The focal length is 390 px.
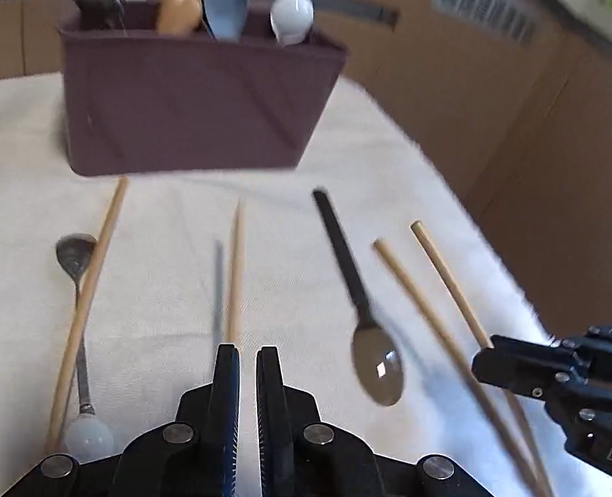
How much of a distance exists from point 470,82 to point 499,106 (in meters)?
0.128

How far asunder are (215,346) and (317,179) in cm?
16.5

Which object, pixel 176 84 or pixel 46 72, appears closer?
pixel 176 84

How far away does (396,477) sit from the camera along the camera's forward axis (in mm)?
70

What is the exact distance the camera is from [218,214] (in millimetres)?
246

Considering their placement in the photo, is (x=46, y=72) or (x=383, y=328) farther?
(x=46, y=72)

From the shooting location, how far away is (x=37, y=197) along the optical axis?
0.670ft

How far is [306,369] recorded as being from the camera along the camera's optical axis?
19.4 centimetres

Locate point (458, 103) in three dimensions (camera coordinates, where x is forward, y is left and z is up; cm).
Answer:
(60.9, -27.0, 24.7)

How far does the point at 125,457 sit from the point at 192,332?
0.403 feet

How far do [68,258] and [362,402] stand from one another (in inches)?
6.95

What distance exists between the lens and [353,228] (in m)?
0.280

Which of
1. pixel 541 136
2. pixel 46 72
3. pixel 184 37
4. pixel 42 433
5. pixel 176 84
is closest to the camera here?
pixel 42 433

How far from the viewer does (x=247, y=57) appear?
21.0 cm

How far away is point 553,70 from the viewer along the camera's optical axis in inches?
23.75

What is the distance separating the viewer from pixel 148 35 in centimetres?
17.4

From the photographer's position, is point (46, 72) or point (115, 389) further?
point (46, 72)

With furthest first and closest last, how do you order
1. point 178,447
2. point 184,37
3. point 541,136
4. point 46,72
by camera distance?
point 541,136 > point 46,72 > point 184,37 > point 178,447

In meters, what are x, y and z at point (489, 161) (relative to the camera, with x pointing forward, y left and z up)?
(0.790, -0.413, 0.190)

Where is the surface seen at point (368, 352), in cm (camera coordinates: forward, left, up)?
(21.3, -3.6, -5.8)

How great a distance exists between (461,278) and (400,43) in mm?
360

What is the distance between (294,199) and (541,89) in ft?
2.207

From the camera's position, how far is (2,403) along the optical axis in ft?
0.409
